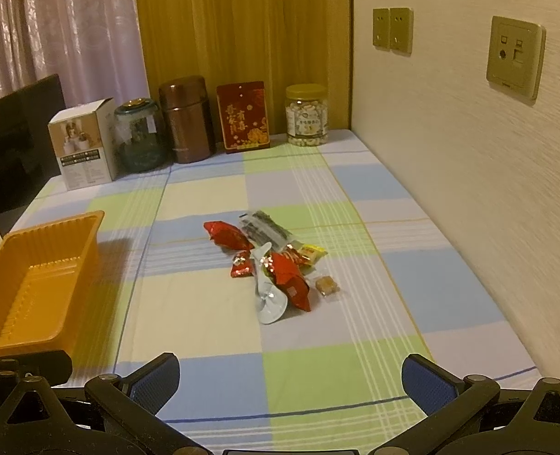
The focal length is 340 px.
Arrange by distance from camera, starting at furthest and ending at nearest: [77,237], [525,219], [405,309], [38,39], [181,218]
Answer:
[38,39]
[181,218]
[77,237]
[405,309]
[525,219]

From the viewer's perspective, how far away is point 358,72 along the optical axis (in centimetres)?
77.8

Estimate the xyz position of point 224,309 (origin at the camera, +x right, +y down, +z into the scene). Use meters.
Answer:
(-0.067, 0.097, 0.399)

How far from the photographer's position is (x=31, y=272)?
1.584 feet

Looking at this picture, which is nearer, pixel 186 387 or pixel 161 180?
pixel 186 387

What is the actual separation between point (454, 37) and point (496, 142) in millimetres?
166

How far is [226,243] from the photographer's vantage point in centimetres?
48.0

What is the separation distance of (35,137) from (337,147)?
0.88 meters

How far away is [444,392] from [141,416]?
3.44 inches

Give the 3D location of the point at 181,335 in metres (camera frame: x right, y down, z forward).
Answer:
(-0.114, 0.121, 0.368)

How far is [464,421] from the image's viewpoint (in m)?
0.06

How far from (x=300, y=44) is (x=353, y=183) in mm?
396

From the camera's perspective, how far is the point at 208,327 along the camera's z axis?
377 mm

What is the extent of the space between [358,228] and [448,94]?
251 mm

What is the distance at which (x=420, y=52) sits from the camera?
476 mm

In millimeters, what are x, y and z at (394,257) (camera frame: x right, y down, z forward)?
(158, 39, 456)

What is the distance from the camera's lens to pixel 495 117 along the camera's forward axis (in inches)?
13.26

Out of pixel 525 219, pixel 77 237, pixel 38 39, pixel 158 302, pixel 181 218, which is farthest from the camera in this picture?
pixel 38 39

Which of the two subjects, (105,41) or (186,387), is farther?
(105,41)

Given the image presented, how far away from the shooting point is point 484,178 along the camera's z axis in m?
0.38

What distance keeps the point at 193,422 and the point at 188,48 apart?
772mm

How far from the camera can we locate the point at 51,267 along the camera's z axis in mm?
492

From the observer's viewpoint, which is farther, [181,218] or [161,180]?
[161,180]
